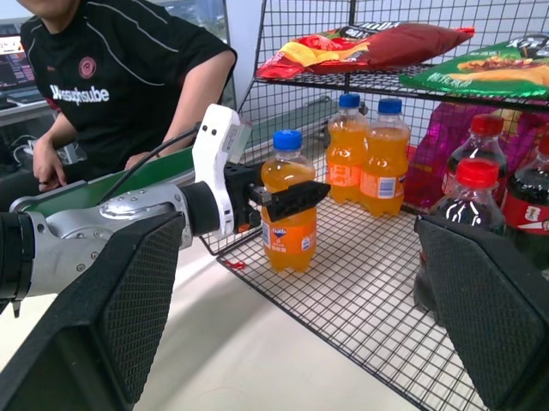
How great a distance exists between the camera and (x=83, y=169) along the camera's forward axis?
3.097 feet

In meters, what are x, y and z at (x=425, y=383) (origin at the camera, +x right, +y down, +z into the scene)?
(0.125, 0.145, 0.271)

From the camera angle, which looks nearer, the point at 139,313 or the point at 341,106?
the point at 139,313

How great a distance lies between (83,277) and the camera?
0.066 meters

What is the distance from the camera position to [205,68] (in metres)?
0.771

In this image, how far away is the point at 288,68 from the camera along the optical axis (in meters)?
0.323

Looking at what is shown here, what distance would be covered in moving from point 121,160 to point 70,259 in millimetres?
757

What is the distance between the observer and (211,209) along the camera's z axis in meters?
0.289

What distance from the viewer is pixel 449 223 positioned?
91mm

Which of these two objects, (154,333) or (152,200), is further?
(152,200)

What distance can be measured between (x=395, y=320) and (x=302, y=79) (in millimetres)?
251

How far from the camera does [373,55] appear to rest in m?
0.273

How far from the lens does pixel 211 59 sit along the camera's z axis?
771 mm

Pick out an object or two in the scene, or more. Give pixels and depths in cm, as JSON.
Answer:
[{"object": "soda bottle", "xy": [289, 224], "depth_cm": 35.4}, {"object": "rack", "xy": [360, 296], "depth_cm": 35.6}]

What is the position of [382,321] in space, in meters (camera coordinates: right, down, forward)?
(0.108, 0.114, 0.327)

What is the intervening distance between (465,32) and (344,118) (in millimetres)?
165

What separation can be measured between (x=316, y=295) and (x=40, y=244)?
0.838 ft
